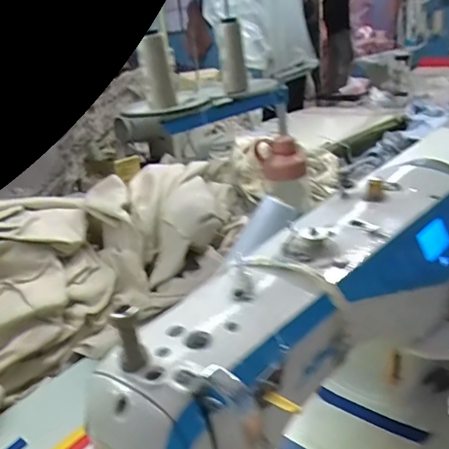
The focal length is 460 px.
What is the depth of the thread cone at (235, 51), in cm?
69.3
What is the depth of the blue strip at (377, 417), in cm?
49.3
